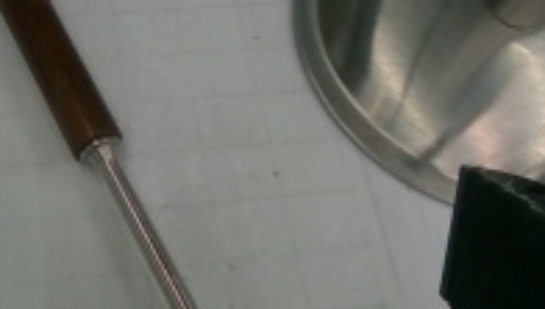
Tell me the distance from the viewpoint to the spot at pixel (145, 129). In centimeters, please. Spell it out.
twenty centimetres
Distance from the spot at pixel (251, 4) to the spot at pixel (460, 57)? In centimeters, please. Spell it out.
eight centimetres
depth of the spot at pixel (396, 20)
In centimeters, please. Spell it out.
twenty-four centimetres
What is the distance between the camera and the spot at pixel (460, 57)? In centimeters, please. Spell it out.
twenty-four centimetres
Quick one: the spot at pixel (515, 140) nearer the lens than the spot at pixel (259, 307)? (yes/no)
no
